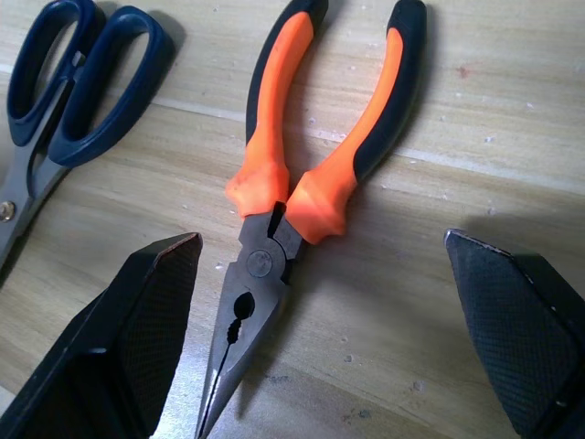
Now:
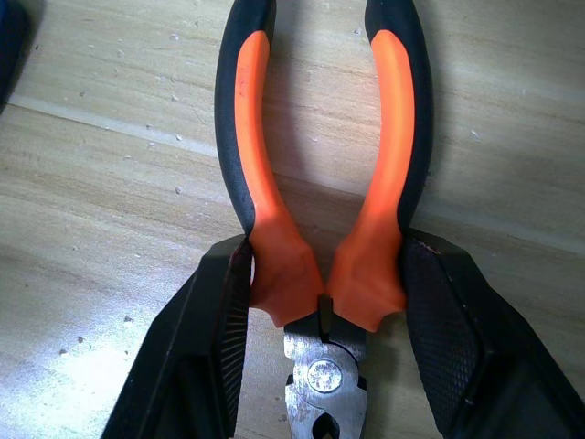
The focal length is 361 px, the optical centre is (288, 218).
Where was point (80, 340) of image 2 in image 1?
hidden
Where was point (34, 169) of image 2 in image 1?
[162, 148]
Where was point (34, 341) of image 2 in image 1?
hidden
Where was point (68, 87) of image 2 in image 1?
[194, 89]
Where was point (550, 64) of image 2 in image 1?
out of view
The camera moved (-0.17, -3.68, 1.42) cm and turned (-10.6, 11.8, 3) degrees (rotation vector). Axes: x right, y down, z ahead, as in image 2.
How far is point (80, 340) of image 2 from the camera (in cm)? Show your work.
Same point in image 1: hidden, so can't triangulate
Depth by eye ≈ 11.3 cm
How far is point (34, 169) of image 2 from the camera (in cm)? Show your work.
Same point in image 1: (162, 148)
Lens distortion: small
Corrected for the turn = (162, 148) rotated by (10.6, -11.8, -3) degrees = (54, 73)
Parallax in y = 73 - 169 = -96 px
Pixels from centre = 73 - 218 = -145 px
Depth = (focal length · move down - pixels from centre · move ahead) / parallax = (361 · (-3.68) - (-145) · 1.42) / (-96) = (-1328.48 - (-205.9)) / (-96) = -1122.58 / (-96) = 11.7 cm
